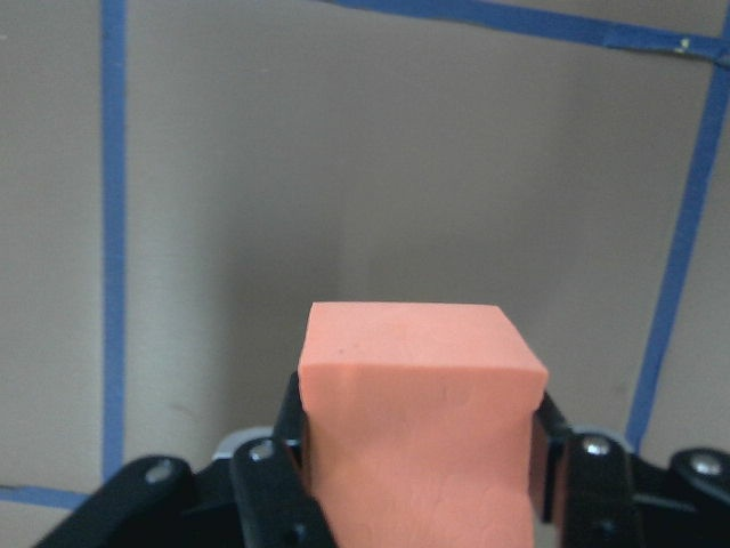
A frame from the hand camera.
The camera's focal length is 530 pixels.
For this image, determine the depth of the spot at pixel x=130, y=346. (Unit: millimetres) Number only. 242
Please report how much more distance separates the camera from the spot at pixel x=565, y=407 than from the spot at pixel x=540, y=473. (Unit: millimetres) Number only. 121
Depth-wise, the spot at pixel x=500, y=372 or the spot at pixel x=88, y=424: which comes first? spot at pixel x=500, y=372
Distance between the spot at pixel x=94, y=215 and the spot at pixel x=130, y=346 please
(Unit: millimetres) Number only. 60
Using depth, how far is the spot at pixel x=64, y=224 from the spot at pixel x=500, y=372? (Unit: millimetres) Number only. 197
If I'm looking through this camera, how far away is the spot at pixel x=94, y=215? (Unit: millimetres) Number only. 229
